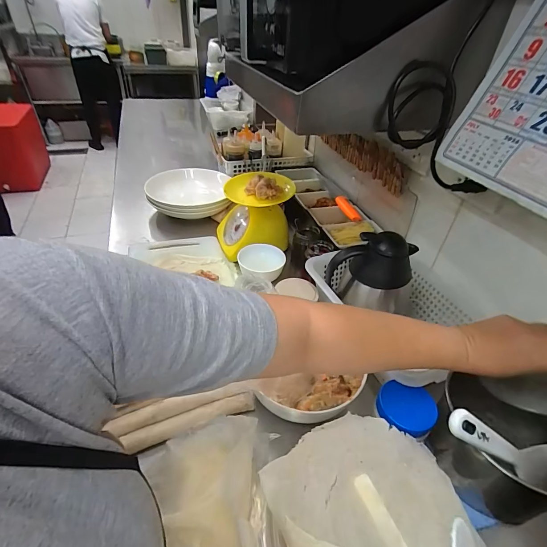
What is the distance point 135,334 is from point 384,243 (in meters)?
0.452

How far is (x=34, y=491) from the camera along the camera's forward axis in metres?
0.154

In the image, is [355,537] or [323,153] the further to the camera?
[323,153]

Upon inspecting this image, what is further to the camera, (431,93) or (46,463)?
(431,93)

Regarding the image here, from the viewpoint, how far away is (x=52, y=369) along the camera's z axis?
0.521ft

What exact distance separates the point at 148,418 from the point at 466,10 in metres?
0.694

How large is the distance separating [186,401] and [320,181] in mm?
762

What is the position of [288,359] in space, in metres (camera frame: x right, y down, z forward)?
(0.014, 0.078, 0.290)

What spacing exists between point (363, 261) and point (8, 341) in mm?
498

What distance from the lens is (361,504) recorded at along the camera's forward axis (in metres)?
0.307

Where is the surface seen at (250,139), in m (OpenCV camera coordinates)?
(-0.076, -0.445, 1.064)

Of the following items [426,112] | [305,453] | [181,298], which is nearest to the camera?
[181,298]

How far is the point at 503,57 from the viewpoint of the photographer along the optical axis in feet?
1.361

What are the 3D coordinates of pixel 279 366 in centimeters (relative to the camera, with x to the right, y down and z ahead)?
(0.6, 8.5, 29.3)

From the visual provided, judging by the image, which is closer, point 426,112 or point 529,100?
point 529,100

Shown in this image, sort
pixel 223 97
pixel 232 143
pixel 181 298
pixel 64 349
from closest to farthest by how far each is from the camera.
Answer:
pixel 64 349 < pixel 181 298 < pixel 232 143 < pixel 223 97

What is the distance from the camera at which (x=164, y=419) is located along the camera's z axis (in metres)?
0.454

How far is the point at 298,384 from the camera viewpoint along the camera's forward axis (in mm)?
469

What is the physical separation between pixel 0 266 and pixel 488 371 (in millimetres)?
441

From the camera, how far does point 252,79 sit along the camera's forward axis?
597 mm

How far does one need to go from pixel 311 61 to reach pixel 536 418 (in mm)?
584

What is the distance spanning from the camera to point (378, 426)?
0.356 m

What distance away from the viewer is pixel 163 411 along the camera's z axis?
0.454 m
